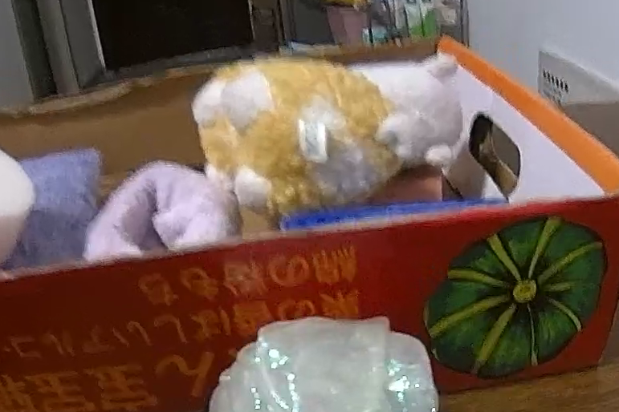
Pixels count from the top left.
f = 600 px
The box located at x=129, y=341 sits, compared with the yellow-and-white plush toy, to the left in the photo.
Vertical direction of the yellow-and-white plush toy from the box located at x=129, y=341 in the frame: up
